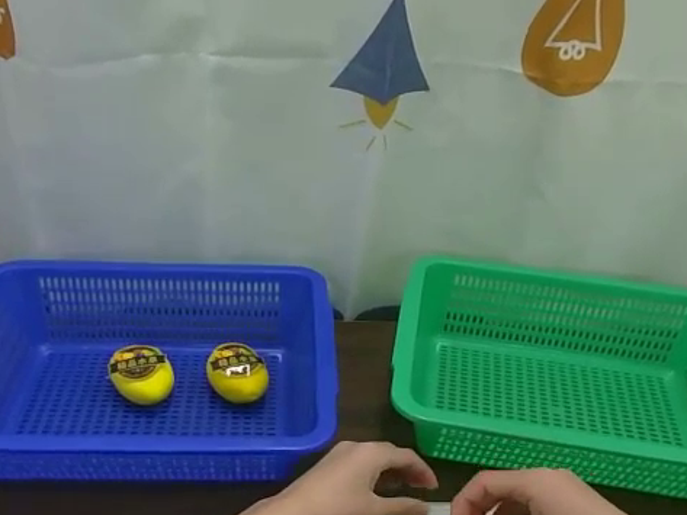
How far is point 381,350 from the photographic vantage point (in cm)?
74.1

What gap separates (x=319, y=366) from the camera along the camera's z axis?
598 mm

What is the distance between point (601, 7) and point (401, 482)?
0.496m

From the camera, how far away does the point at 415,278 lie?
71.9 cm

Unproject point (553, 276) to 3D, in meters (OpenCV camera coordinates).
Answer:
(0.229, 0.024, 0.749)

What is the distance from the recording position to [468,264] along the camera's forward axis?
753mm

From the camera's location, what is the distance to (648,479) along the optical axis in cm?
57.8

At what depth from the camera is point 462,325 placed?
0.793 meters

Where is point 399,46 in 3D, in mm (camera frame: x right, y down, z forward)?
(49, -206, 633)

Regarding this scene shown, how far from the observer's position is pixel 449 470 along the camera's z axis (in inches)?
24.69

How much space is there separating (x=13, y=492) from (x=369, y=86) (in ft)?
1.763

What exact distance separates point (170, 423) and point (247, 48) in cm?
40.8

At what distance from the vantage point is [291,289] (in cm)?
71.1

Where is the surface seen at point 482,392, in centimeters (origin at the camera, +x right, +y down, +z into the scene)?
(14.9, 16.1, 71.5)

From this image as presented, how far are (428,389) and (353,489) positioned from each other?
0.246 metres

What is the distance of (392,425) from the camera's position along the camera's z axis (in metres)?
0.698
